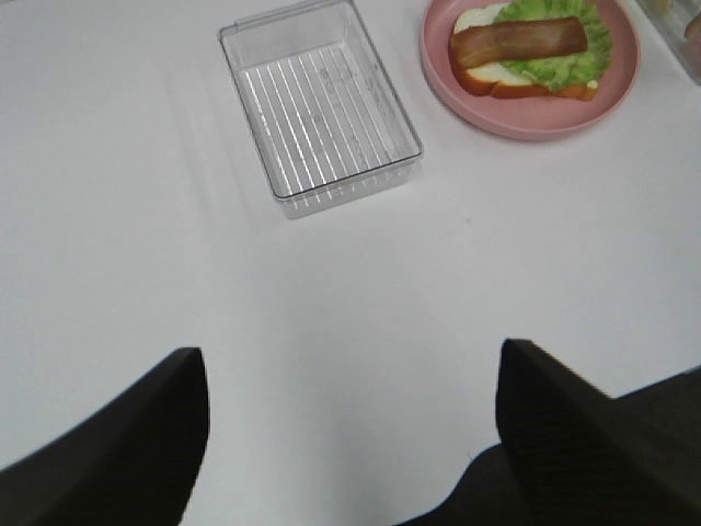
Question: What distance is there between the surface at (259, 475) and the surface at (542, 298) in cm? Return JSON.
Answer: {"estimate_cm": 26.4}

Question: camera to the surface at (478, 137) distance pls
Answer in cm. Return JSON.
Answer: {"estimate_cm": 51.6}

Question: The surface at (578, 435): less than 11 cm from camera? Return JSON.
Answer: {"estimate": true}

